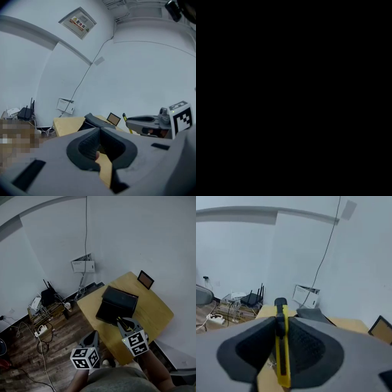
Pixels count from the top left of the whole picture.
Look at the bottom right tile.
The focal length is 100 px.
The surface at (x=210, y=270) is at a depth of 44 inches.
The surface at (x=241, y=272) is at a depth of 44 inches.
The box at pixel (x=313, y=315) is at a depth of 15 inches.
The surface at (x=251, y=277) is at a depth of 45 inches.
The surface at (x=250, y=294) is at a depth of 44 inches.
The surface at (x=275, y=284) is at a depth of 43 inches.
